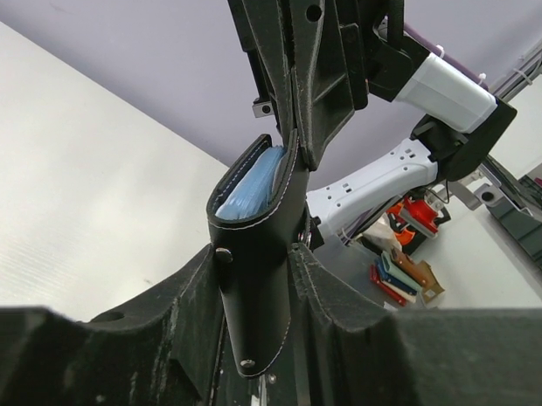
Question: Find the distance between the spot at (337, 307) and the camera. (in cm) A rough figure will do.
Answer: I'd estimate 8 centimeters.

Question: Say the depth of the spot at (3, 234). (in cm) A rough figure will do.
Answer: The camera is 37 centimeters from the spot at (3, 234).

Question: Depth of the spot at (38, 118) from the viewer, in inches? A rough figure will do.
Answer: Around 20 inches.

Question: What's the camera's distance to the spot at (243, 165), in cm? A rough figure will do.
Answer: Its depth is about 15 centimeters.

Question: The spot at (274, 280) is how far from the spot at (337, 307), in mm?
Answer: About 64 millimeters.

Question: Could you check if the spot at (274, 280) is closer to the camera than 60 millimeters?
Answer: no

